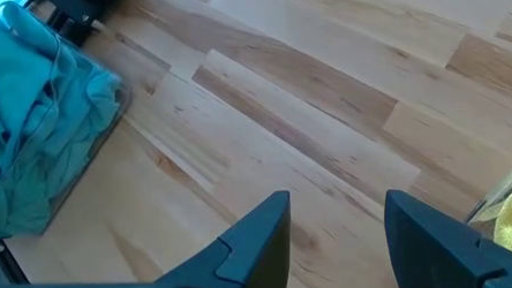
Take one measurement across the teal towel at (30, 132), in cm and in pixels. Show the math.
Physical span ≈ 24.8 cm
Edges: (25, 233), (36, 19)
Span in pixels = √((36 − 25)² + (233 − 19)²) = 214 px
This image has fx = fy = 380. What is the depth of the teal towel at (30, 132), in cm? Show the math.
Distance = focal length × physical span ÷ span in pixels = 380 × 24.8 ÷ 214 = 44.0 cm
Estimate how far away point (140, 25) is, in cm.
50.4
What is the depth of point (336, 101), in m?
0.36
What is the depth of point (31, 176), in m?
0.42
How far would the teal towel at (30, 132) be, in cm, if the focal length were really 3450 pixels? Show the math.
Distance = focal length × physical span ÷ span in pixels = 3450 × 24.8 ÷ 214 = 399.8 cm
